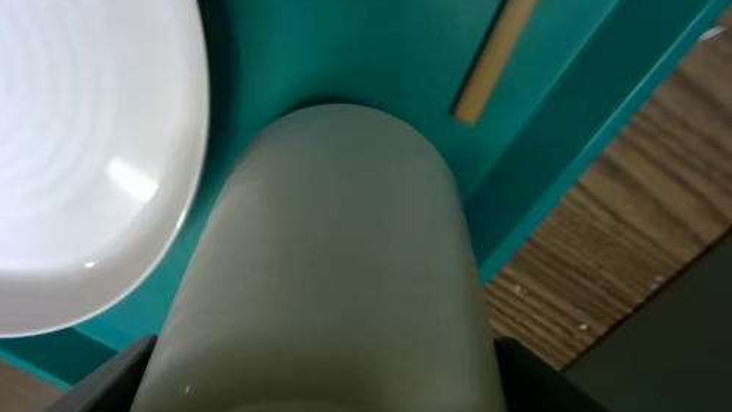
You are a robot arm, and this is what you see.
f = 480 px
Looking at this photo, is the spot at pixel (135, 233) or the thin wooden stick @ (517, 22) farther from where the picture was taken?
spot at pixel (135, 233)

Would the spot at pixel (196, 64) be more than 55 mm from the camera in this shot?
Yes

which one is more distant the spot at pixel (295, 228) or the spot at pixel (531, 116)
spot at pixel (531, 116)

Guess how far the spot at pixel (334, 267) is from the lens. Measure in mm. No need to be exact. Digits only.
78

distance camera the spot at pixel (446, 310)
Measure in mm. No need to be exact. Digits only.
80

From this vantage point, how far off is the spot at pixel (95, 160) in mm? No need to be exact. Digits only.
151

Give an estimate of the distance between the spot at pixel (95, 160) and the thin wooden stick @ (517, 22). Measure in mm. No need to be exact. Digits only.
137

